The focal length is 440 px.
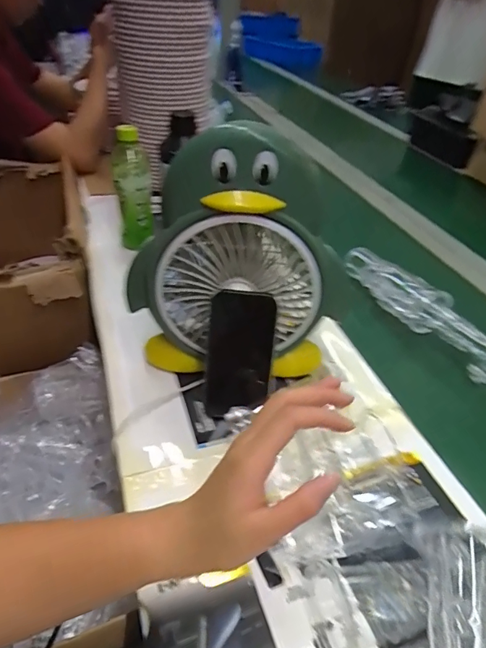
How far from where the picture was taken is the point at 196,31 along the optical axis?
0.856 metres

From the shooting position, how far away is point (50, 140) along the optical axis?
955 millimetres

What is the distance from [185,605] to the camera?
370 millimetres

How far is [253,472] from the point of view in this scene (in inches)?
10.84

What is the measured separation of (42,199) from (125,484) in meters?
0.846

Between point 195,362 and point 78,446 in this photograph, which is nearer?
point 195,362

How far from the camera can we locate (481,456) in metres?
0.595

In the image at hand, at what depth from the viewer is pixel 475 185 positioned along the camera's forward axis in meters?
1.262

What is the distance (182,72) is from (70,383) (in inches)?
29.58

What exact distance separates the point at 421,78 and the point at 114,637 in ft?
6.224

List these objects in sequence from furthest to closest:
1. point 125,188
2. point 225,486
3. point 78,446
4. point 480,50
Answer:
1. point 480,50
2. point 125,188
3. point 78,446
4. point 225,486

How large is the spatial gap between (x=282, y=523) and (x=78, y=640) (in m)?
0.341

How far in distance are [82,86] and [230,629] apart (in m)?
1.229

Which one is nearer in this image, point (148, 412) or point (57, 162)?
point (148, 412)

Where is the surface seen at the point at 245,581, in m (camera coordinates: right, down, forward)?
(0.002, 0.224, 0.385)

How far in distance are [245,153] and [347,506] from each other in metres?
0.342

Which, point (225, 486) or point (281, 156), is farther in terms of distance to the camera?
point (281, 156)

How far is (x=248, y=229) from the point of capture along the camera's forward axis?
464mm

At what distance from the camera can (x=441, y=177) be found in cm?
131.8

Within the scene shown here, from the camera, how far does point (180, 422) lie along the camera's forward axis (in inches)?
20.00

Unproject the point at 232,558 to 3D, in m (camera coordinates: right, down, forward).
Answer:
(-0.006, 0.146, 0.277)

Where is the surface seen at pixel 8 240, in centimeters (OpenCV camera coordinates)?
(-60.9, -21.7, 115.0)

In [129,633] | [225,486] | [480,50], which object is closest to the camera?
[225,486]
